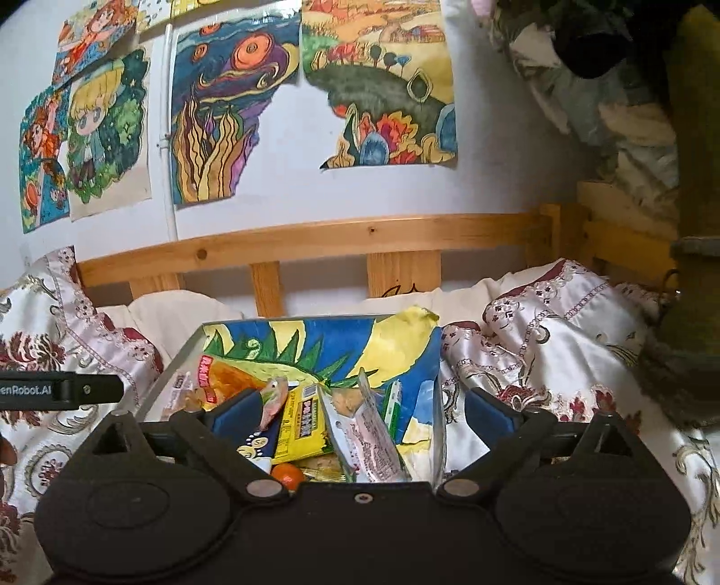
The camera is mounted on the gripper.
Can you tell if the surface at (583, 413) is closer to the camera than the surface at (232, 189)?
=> Yes.
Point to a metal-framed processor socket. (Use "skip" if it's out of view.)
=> skip
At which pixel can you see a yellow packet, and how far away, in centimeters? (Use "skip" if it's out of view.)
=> (304, 425), 30.1cm
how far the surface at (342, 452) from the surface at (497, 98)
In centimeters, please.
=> 61.1cm.
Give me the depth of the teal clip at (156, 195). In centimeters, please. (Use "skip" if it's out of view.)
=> skip
